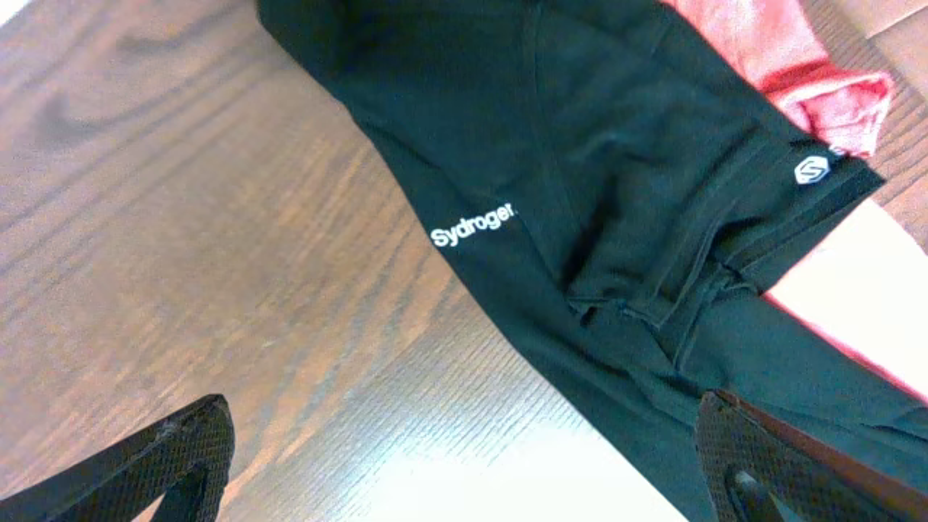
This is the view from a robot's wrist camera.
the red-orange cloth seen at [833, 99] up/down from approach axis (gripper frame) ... Up by 4.1 centimetres
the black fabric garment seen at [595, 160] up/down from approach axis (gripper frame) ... Up by 0.3 centimetres
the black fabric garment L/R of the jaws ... Right
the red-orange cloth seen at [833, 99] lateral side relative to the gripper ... Right
